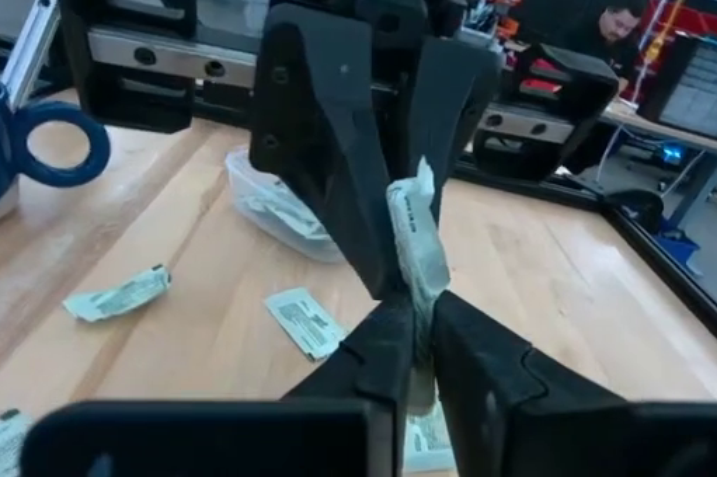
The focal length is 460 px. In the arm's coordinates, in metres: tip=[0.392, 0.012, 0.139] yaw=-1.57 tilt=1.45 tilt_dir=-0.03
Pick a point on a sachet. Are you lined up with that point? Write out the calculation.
Sachet: pixel (417, 234)
Spot straight below the gripper: (417, 307)
Gap right in the image ≈ -0.005 m
Gap up in the image ≈ 0.005 m
Image right, in the arm's axes = (cos(yaw), sin(yaw)) = (cos(-1.57), sin(-1.57)) = (0.001, -1.000)
Image up, in the arm's axes = (-sin(yaw), cos(yaw)) = (1.000, 0.001)
Move = gap right · image right + gap up · image up = -0.005 · (0.001, -1.000) + 0.005 · (1.000, 0.001) = (0.005, 0.005) m
New position = tip + move = (0.392, 0.012) + (0.005, 0.005) = (0.397, 0.017) m
Distance to move = √(0.005² + 0.005²) = 0.007 m
Lined up (within 0.02 m)? 0.007 < 0.02, so yes
